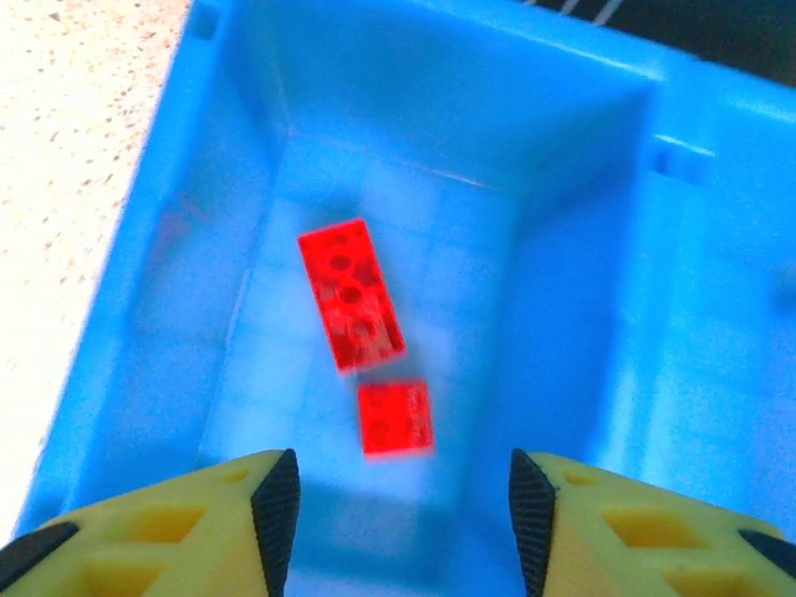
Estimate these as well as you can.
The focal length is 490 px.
[request] If you crop this photo from the top edge downward, is the short brick at <396, 418> the last of the two to be cut away, compared with the long brick at <352, 296>?
[reply] Yes.
[request] With y measured downward from the top of the image, whose center has the higher y number, the long brick at <352, 296> or the short brick at <396, 418>?
[reply] The short brick.
